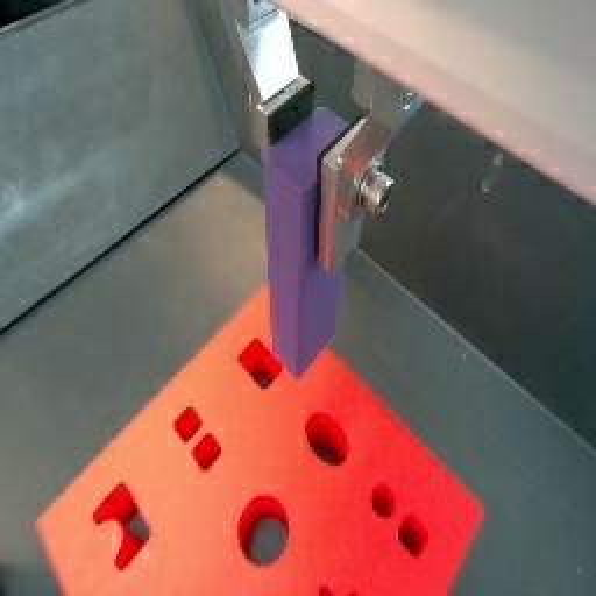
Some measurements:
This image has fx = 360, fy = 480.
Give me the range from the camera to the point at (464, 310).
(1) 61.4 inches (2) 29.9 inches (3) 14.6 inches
3
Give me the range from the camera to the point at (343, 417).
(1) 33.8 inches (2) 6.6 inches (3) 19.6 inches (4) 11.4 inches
4
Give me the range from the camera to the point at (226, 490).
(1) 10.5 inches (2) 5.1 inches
1
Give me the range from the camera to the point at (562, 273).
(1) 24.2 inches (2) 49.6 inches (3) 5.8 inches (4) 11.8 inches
4
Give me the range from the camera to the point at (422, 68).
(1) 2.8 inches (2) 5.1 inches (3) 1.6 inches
1
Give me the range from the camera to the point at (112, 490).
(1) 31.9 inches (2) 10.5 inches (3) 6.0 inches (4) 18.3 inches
2
